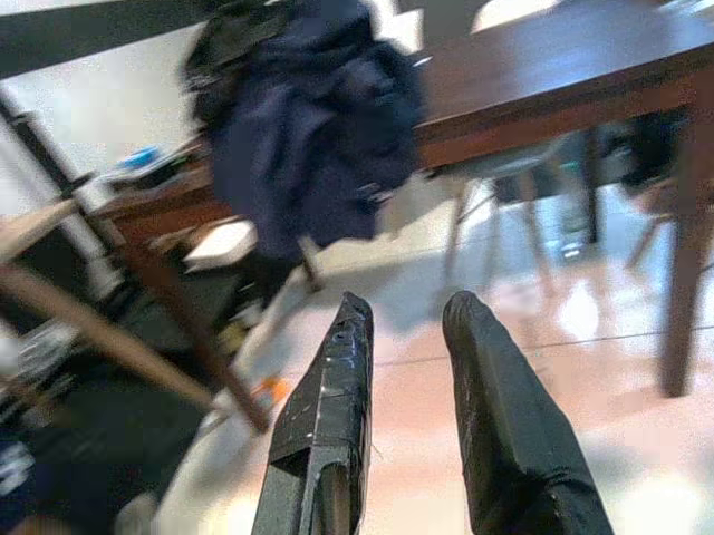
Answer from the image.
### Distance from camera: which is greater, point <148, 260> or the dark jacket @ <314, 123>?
point <148, 260>

